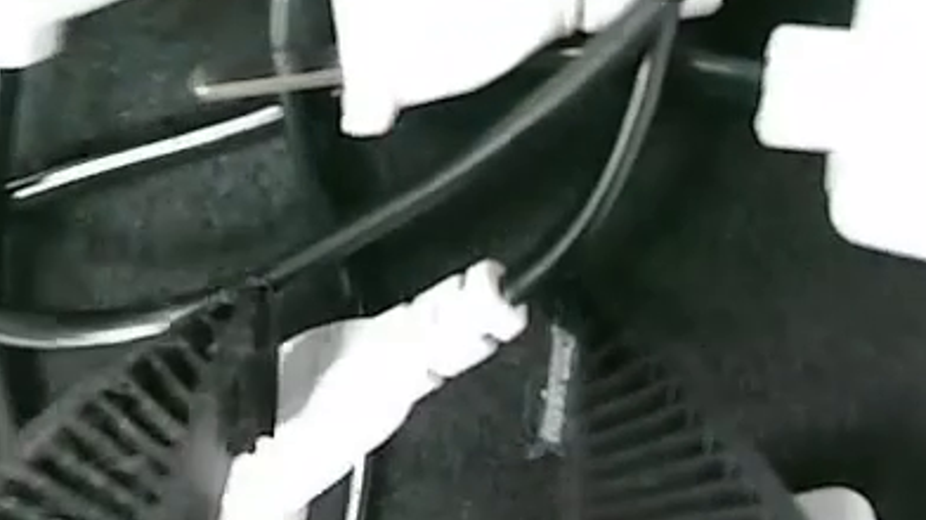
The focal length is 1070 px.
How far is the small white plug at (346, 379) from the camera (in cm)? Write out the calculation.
Physical size ≈ 1.6 cm
Edge pixels: (304, 333), (394, 433)
Apparent size = sqrt((394 - 304)^2 + (433 - 333)^2) = 135 px
Depth = focal length * physical size / apparent size = 1070 * 1.6 / 135 = 12.7 cm
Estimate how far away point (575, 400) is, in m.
0.11
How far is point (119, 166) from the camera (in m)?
0.13
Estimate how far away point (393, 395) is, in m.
0.12
